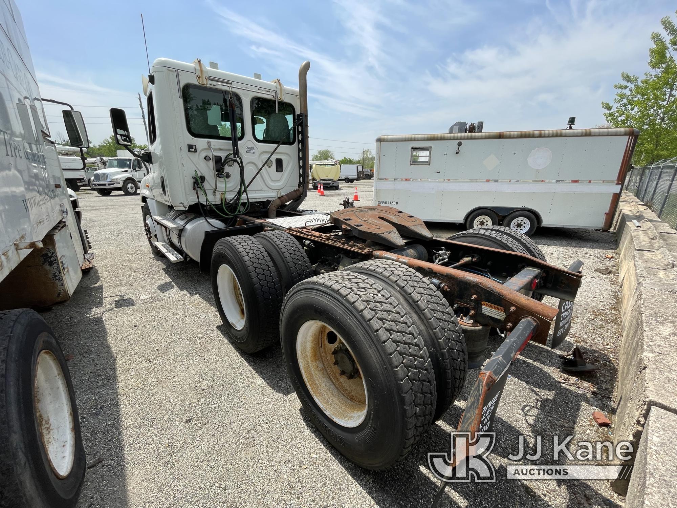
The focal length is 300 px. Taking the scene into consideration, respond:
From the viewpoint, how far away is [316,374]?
218 centimetres

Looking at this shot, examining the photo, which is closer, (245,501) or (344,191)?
(245,501)

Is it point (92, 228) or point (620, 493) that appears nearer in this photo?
point (620, 493)

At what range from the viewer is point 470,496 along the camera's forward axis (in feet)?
5.70

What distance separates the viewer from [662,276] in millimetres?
3242

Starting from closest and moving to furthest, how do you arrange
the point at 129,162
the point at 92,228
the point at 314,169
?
1. the point at 92,228
2. the point at 129,162
3. the point at 314,169

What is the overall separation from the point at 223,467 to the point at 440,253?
2545mm

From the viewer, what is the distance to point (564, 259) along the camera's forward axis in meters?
6.34

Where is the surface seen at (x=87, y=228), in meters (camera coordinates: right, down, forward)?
(-8.21, -0.84, 9.86)

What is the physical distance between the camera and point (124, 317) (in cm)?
392

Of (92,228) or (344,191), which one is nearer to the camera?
(92,228)

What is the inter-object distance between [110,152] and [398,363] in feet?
300

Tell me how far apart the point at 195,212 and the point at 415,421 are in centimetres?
477

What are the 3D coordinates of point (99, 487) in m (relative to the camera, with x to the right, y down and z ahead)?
(-1.43, 1.40, 1.80)

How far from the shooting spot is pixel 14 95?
2.35 meters

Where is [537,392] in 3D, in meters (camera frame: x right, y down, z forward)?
(1.69, 1.17, 2.56)

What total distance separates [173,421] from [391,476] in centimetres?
164

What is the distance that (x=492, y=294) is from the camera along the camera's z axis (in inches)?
73.2

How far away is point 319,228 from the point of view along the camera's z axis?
3.88 m

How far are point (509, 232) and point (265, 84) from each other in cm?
417

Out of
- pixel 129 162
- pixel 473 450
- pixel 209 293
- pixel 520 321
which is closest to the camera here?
pixel 473 450

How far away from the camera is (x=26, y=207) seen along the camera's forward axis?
2102 millimetres

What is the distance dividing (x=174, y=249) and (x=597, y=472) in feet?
20.0
